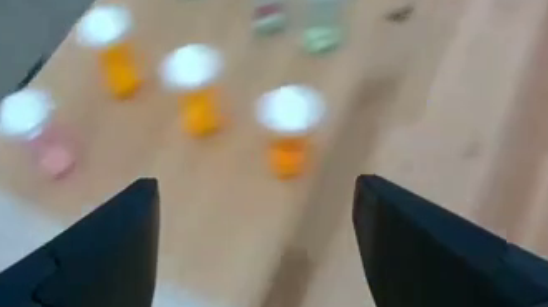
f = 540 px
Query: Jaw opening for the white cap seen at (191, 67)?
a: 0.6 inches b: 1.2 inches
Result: b
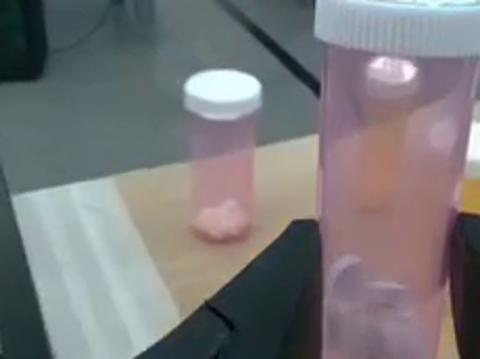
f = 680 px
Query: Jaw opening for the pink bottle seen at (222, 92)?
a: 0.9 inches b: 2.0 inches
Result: a
